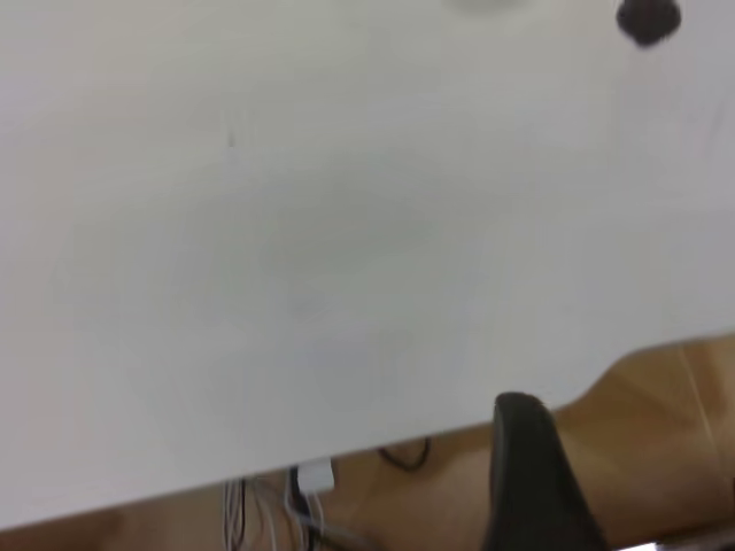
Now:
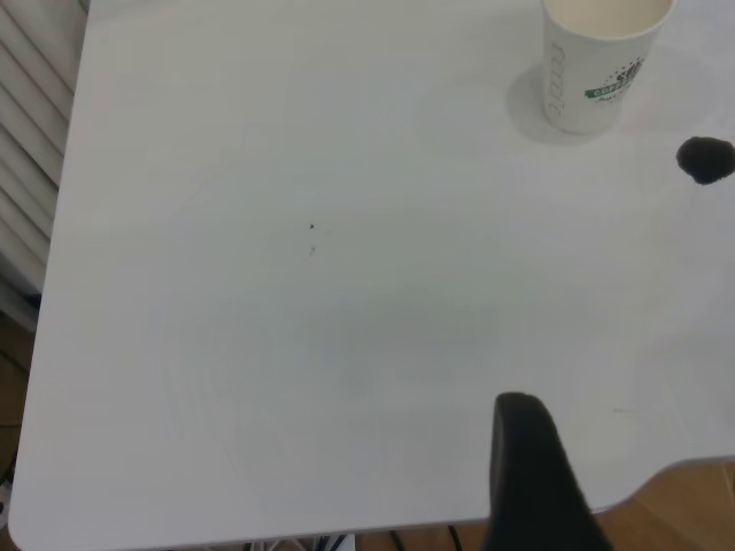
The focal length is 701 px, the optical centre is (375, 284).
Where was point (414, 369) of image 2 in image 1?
[358, 286]
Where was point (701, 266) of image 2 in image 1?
[646, 140]
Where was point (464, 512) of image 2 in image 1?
[425, 426]
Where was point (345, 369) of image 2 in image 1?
[285, 294]
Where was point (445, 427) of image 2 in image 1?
[397, 343]
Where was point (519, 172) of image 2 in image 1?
[449, 52]
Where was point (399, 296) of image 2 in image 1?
[333, 209]
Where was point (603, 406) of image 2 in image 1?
[555, 302]
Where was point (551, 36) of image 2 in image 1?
out of view
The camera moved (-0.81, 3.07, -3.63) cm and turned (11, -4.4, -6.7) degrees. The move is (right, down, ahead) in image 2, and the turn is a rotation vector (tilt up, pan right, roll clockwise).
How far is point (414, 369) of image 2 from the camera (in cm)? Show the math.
Same point in image 1: (358, 286)
Lens distortion: small
With the camera's turn undone = (358, 286) rotated by (-11, 4.4, 6.7) degrees = (404, 423)
Disparity in y = 423 - 369 = 54 px
Pixels from centre = 423 - 284 = 139 px
Depth = (focal length × move down - pixels from centre × move ahead) / disparity = (701 × 3.07 - 139 × (-3.63)) / 54 = (2152.07 - (-504.57)) / 54 = 2656.64 / 54 = 49.2 cm
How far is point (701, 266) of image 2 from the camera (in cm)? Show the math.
Same point in image 1: (646, 140)
Lens distortion: small
With the camera's turn undone = (646, 140) rotated by (-11, 4.4, 6.7) degrees = (712, 310)
Disparity in y = 310 - 266 = 44 px
Pixels from centre = 310 - 284 = 26 px
Depth = (focal length × move down - pixels from centre × move ahead) / disparity = (701 × 3.07 - 26 × (-3.63)) / 44 = (2152.07 - (-94.38)) / 44 = 2246.45 / 44 = 51.1 cm
